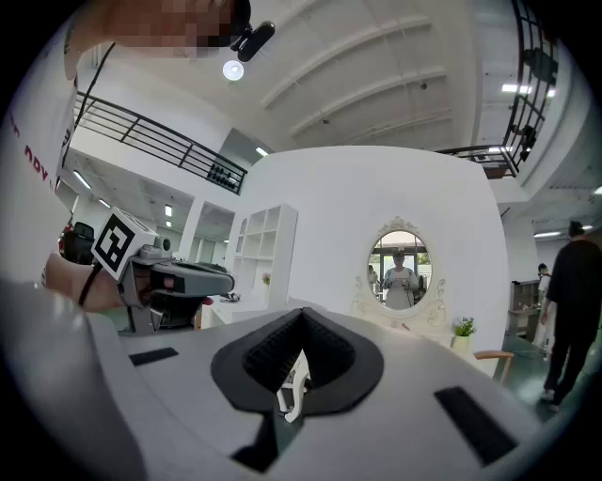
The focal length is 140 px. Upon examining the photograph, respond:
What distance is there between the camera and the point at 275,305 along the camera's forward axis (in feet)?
4.476

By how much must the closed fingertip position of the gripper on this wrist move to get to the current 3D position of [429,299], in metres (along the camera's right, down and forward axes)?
(0.823, 0.333, 0.583)

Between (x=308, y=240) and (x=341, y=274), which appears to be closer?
(x=341, y=274)

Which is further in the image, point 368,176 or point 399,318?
point 368,176

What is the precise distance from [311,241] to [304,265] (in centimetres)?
26.0

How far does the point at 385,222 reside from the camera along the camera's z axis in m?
1.025

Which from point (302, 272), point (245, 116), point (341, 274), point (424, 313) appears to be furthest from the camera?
point (245, 116)

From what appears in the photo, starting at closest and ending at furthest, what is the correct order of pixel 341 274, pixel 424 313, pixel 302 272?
pixel 424 313 < pixel 341 274 < pixel 302 272

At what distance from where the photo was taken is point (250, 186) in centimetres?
309.5

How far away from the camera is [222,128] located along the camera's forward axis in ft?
10.931

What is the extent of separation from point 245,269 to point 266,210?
843 mm

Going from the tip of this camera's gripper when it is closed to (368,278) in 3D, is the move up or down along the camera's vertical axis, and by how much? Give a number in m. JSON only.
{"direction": "down", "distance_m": 0.246}

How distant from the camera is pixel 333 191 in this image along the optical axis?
4.835 feet

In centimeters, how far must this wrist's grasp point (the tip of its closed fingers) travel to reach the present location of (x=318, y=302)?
126.9

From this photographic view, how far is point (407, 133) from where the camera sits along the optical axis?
3.074m

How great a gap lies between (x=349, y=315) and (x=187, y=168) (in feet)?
13.245

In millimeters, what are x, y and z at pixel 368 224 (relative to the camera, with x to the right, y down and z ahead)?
(552, -127, 1121)

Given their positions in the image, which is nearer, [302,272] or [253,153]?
[302,272]

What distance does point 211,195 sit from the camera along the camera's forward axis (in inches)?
112.67

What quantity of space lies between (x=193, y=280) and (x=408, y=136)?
5.418 m

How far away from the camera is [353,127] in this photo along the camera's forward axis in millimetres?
3634

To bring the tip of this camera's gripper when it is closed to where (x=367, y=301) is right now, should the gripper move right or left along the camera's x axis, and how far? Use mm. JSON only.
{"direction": "right", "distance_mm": 488}

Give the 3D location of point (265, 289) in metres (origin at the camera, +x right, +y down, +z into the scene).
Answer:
(-0.443, 0.616, 1.640)

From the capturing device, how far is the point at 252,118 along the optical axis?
3.610 m

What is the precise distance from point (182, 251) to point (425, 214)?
11.890 ft

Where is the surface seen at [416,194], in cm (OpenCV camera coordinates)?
(89.0, -34.7, 90.8)

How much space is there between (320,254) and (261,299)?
947 mm
